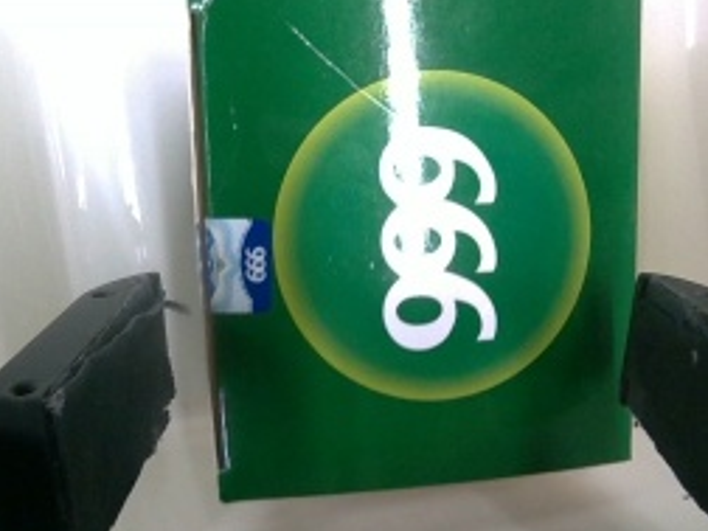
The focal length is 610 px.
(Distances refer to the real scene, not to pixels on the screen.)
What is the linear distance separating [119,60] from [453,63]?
102 millimetres

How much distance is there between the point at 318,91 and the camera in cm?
10.3

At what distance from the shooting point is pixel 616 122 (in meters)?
0.11

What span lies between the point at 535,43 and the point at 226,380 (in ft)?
0.26

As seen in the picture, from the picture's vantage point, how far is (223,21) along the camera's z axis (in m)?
0.10

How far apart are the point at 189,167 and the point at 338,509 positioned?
112mm

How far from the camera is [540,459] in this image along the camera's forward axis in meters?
0.12

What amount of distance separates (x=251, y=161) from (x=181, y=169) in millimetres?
75

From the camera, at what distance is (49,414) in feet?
0.21

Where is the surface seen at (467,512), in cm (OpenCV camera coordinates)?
(3.6, 7.9, 19.3)

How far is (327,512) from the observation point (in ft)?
0.61

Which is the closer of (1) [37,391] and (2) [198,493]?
(1) [37,391]

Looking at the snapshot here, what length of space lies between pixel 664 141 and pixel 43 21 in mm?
184

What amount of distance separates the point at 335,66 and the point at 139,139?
0.281 feet

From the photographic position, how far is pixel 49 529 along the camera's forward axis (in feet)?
0.22

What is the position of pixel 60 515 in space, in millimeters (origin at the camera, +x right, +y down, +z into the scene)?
(-33, 28, 67)

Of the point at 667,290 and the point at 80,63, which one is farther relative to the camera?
the point at 80,63

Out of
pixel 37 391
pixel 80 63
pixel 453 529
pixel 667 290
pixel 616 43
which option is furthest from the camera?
pixel 453 529

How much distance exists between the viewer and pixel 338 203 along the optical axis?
106mm

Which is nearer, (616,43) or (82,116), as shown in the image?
(616,43)

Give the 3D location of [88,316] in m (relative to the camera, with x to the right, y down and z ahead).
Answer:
(-0.036, 0.007, 0.082)

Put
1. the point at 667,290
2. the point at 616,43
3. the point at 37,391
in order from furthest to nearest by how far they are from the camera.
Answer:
the point at 616,43 > the point at 667,290 > the point at 37,391

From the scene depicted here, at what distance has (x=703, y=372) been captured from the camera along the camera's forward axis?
7.9cm
